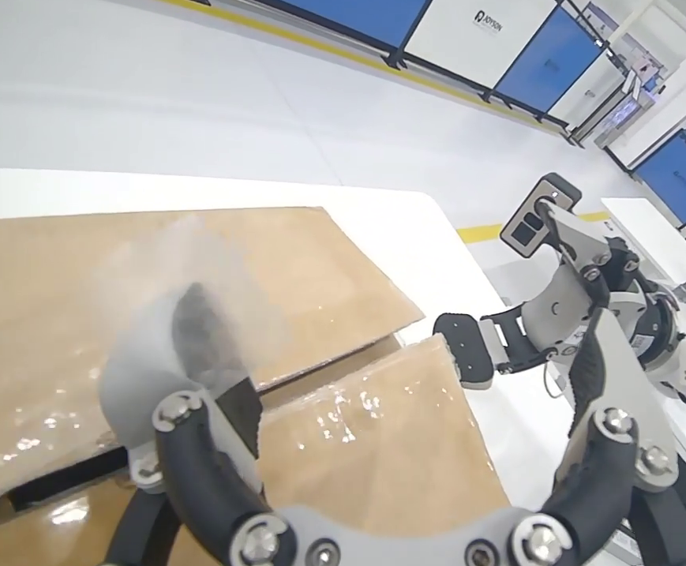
**does the point at [402, 169] exceed 10 feet in distance from the camera**
no

**How far off is the point at [461, 255] from whoever took this picture? I need it in feet.**
2.1 feet

**Is the point at [3, 327] out past 1 foot from the camera?**
no

**distance from camera to the point at [365, 1]? I need it in feet.**
8.0 feet

**I'm checking: the point at [54, 69] further than 8.8 feet from the camera?**
no

